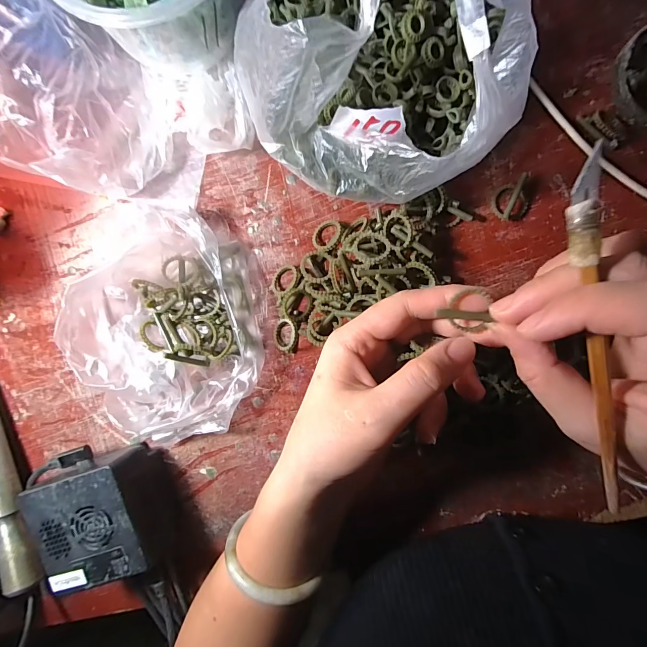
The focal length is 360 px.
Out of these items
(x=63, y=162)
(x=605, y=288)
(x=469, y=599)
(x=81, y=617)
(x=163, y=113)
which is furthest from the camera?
(x=81, y=617)

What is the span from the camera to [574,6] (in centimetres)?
23.6

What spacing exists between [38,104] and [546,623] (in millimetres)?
383

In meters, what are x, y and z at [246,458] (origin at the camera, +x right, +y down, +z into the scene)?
(-0.058, 0.105, 0.278)

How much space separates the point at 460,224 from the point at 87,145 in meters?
0.25

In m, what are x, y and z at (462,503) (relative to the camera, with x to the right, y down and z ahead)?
(0.105, 0.135, 0.258)

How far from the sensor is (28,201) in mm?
294

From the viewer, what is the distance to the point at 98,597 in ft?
0.98

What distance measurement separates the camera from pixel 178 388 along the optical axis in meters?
0.27

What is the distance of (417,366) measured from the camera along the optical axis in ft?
0.54

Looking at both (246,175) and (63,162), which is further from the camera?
(246,175)

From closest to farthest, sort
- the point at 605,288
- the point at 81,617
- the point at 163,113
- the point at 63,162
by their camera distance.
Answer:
the point at 605,288
the point at 63,162
the point at 163,113
the point at 81,617

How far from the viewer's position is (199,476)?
0.931 ft

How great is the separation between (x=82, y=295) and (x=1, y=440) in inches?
5.30

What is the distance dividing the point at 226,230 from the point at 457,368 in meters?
0.19

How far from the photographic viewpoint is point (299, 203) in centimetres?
26.5

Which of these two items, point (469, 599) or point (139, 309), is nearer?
point (469, 599)

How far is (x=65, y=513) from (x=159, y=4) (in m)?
0.31

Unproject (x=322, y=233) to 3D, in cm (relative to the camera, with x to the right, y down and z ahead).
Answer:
(0.0, -6.4, 26.3)

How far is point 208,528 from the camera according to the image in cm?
28.5

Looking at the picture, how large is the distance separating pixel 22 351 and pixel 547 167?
41.4cm

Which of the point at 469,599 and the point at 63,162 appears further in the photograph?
the point at 63,162

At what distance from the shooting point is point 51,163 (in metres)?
0.23
